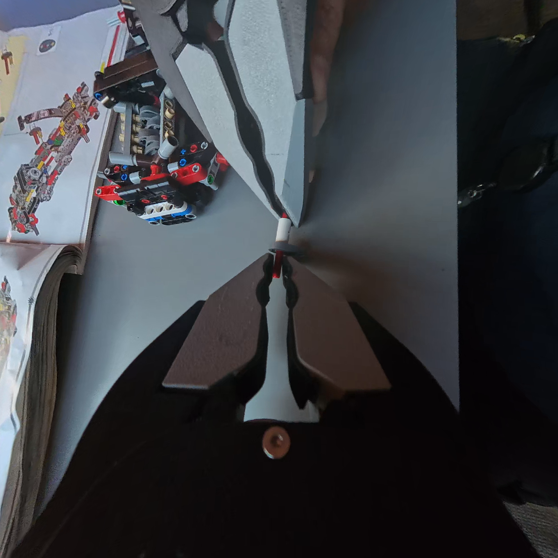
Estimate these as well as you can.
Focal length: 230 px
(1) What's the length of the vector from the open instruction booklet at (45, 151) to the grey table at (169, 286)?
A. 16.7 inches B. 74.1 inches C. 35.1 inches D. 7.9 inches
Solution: D. 7.9 inches
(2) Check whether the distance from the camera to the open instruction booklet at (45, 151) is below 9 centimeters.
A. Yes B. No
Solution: B. No
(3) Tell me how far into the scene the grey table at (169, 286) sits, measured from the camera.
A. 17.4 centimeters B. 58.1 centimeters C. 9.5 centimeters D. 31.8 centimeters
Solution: A. 17.4 centimeters
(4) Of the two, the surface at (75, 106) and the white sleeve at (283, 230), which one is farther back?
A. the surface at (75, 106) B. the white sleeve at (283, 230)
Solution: A. the surface at (75, 106)
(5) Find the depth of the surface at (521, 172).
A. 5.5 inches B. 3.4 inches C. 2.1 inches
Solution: A. 5.5 inches
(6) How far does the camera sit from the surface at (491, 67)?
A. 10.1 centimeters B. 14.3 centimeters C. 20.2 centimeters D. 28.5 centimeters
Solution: C. 20.2 centimeters
